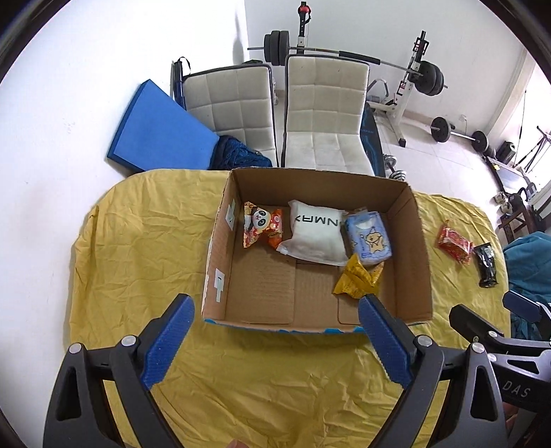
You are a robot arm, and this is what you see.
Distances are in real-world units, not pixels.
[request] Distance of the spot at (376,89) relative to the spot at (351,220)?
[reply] 198.8 centimetres
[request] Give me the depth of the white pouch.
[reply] 35.5 centimetres
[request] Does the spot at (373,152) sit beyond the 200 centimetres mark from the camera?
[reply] No
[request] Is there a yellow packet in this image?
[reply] Yes
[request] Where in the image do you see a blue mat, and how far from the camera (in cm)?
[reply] (161,128), 57.8 centimetres
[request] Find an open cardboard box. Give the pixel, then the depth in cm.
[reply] (411,248), 32.6 centimetres
